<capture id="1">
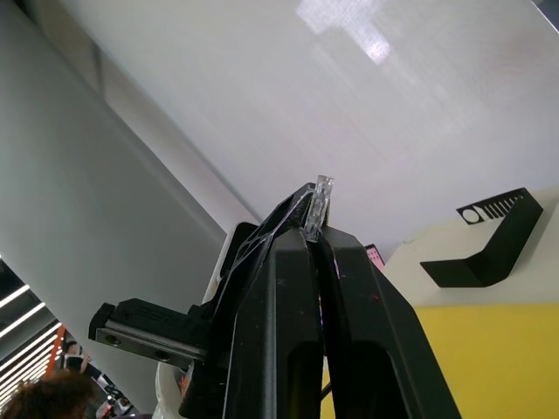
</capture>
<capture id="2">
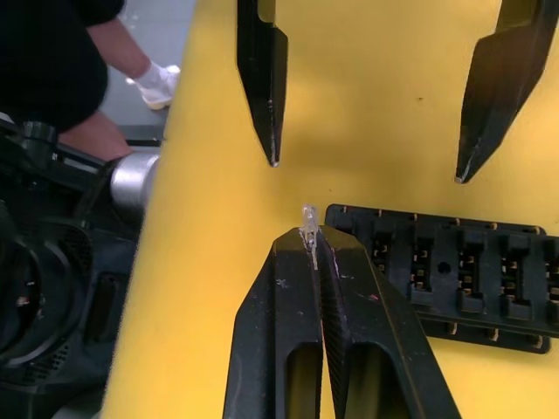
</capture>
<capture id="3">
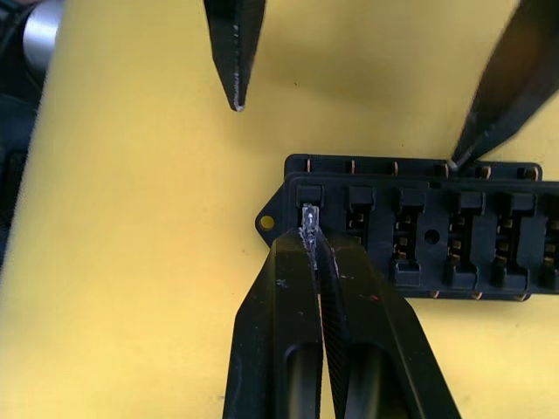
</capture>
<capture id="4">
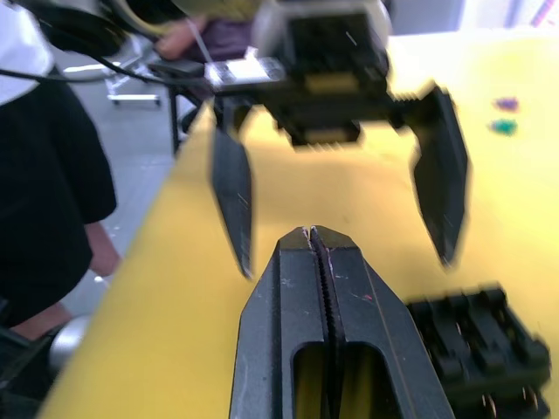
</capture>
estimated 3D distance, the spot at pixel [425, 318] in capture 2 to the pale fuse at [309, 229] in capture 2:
5.9 cm
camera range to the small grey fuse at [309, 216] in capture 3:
10.2 cm
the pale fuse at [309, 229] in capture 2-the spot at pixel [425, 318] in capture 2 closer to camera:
the pale fuse at [309, 229] in capture 2
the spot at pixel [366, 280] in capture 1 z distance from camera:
6.8 cm
